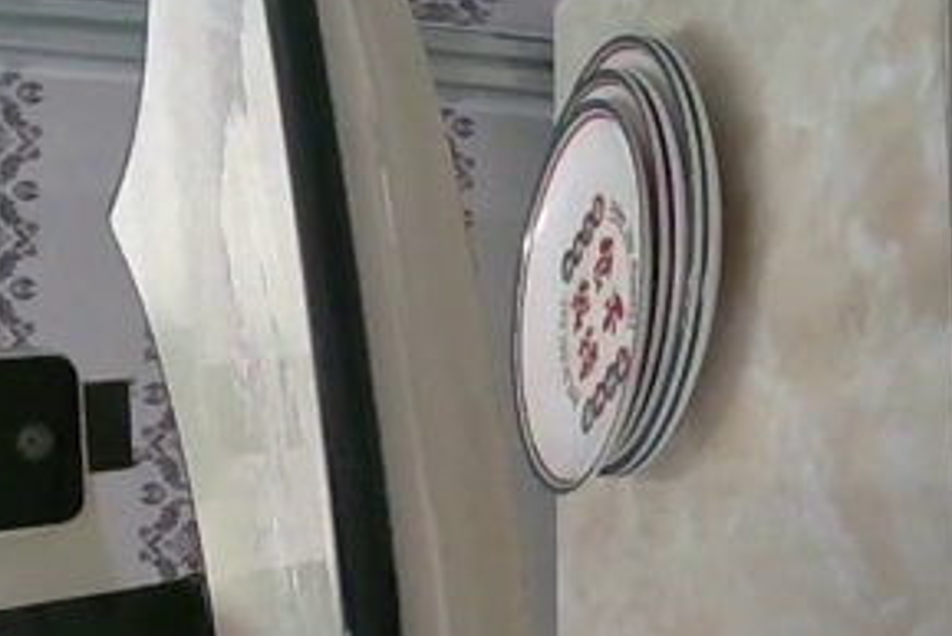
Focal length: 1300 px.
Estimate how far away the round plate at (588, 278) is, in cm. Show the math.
Physical size: about 17.5 cm
Edge pixels: (556, 489), (610, 111)
Size in pixels = sqrt((610 - 556)^2 + (489 - 111)^2) = 382 px
Depth = focal length * physical size / size in pixels = 1300 * 17.5 / 382 = 59.6 cm
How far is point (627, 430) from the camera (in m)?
0.554
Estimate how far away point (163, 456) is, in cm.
77.4
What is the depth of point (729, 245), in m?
0.540
